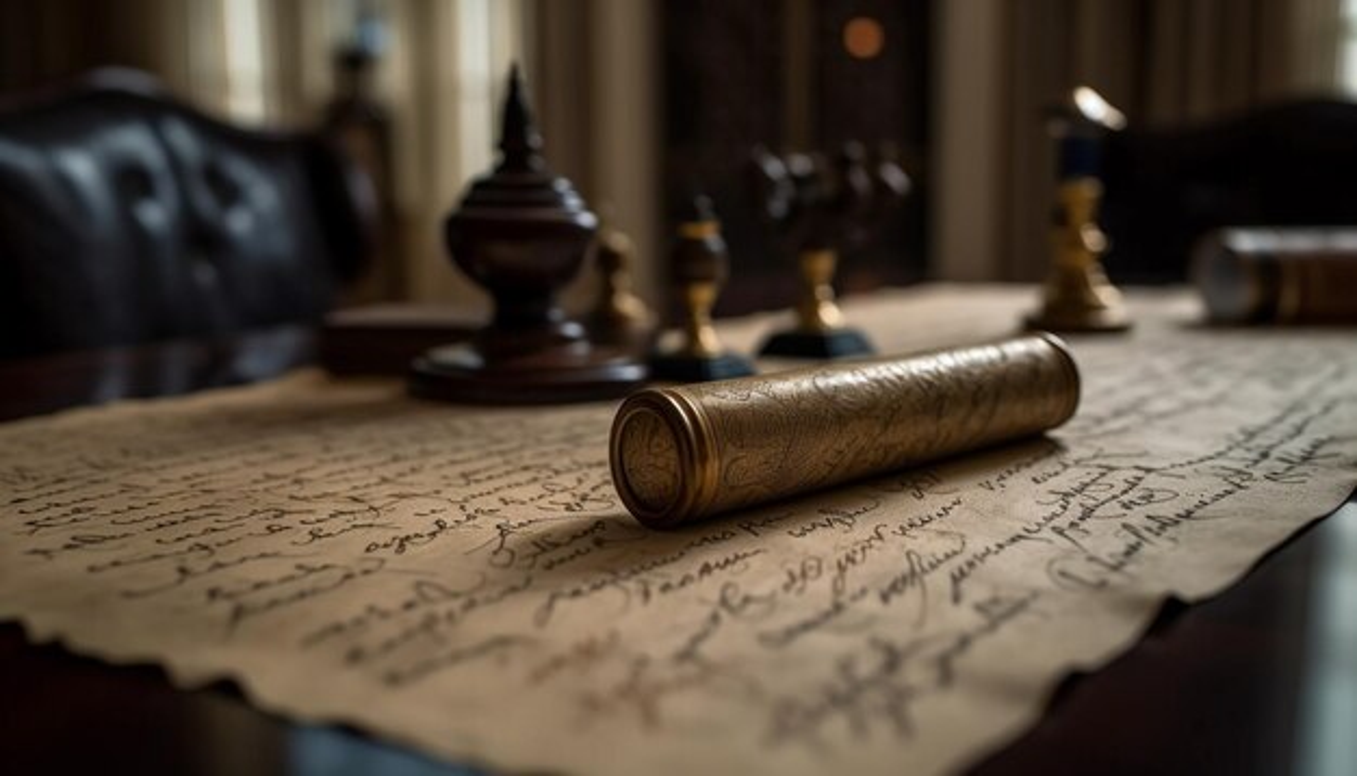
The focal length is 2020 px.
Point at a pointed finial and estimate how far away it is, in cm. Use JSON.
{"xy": [519, 131], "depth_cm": 96.9}
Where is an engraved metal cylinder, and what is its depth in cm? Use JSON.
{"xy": [831, 425], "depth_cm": 73.1}
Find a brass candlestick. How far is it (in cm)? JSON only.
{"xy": [1078, 224], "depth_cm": 128.5}
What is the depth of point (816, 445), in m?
0.726
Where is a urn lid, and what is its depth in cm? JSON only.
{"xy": [521, 176], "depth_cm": 96.2}
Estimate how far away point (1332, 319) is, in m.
1.289
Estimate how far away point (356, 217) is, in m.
1.510
